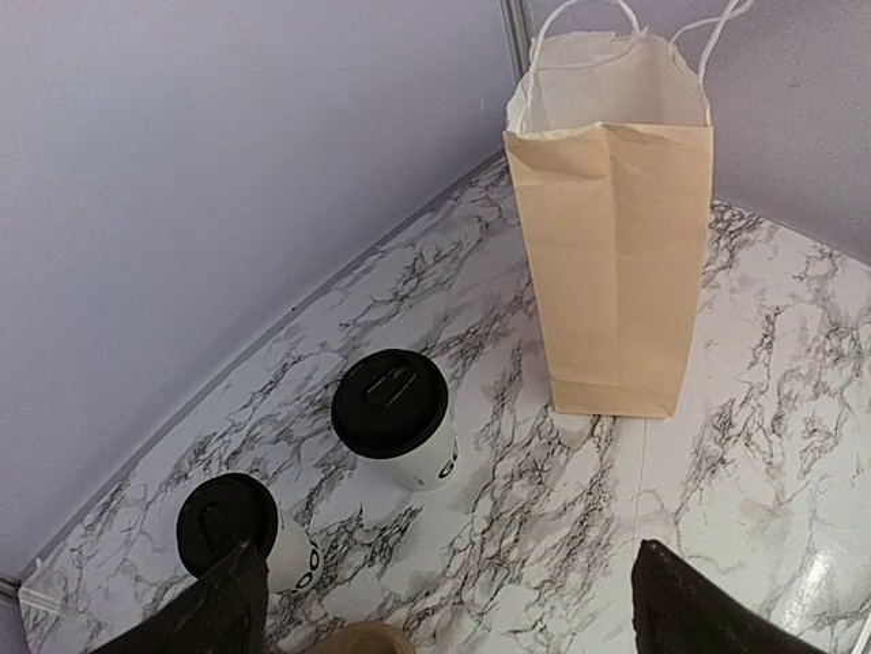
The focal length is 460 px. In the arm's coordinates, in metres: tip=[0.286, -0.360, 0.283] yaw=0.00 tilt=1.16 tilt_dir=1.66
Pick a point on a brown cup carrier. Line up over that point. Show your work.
Brown cup carrier: at (364, 636)
Spot straight below the gripper: (525, 638)
Offset right in the picture ~ -0.114 m
Offset up in the picture ~ 0.001 m
Picture right, in the arm's axes = (cos(yaw), sin(yaw)) = (cos(0.00), sin(0.00)) = (1.000, 0.000)
Picture up, in the arm's axes = (-sin(yaw), cos(yaw)) = (0.000, 1.000)
Move = offset right * picture right + offset up * picture up = -0.114 * (1.000, 0.000) + 0.001 * (0.000, 1.000) = (-0.114, 0.001) m
Target = tip + move = (0.286, -0.360) + (-0.114, 0.001) = (0.172, -0.359) m
Length of the move = sqrt((-0.114)**2 + 0.001**2) = 0.114 m
Lined up to begin with (within 0.02 m)? 0.114 >= 0.02, so no
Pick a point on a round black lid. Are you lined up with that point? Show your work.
Round black lid: at (391, 398)
Spot straight below the gripper: (525, 638)
Offset right in the picture ~ -0.072 m
Offset up in the picture ~ 0.156 m
Picture right, in the arm's axes = (cos(yaw), sin(yaw)) = (cos(0.00), sin(0.00)) = (1.000, 0.000)
Picture up, in the arm's axes = (-sin(yaw), cos(yaw)) = (0.000, 1.000)
Move = offset right * picture right + offset up * picture up = -0.072 * (1.000, 0.000) + 0.156 * (0.000, 1.000) = (-0.072, 0.156) m
Target = tip + move = (0.286, -0.360) + (-0.072, 0.156) = (0.214, -0.204) m
Length of the move = sqrt((-0.072)**2 + 0.156**2) = 0.172 m
Lined up (within 0.02 m)? 0.172 >= 0.02, so no
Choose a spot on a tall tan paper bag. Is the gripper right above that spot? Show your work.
Tall tan paper bag: at (609, 135)
Spot straight below the gripper: (525, 638)
Offset right in the picture ~ 0.084 m
Offset up in the picture ~ 0.187 m
Picture right, in the arm's axes = (cos(yaw), sin(yaw)) = (cos(0.00), sin(0.00)) = (1.000, 0.000)
Picture up, in the arm's axes = (-sin(yaw), cos(yaw)) = (0.000, 1.000)
Move = offset right * picture right + offset up * picture up = 0.084 * (1.000, 0.000) + 0.187 * (0.000, 1.000) = (0.084, 0.187) m
Target = tip + move = (0.286, -0.360) + (0.084, 0.187) = (0.370, -0.173) m
Length of the move = sqrt(0.084**2 + 0.187**2) = 0.205 m
Lined up (within 0.02 m)? 0.205 >= 0.02, so no
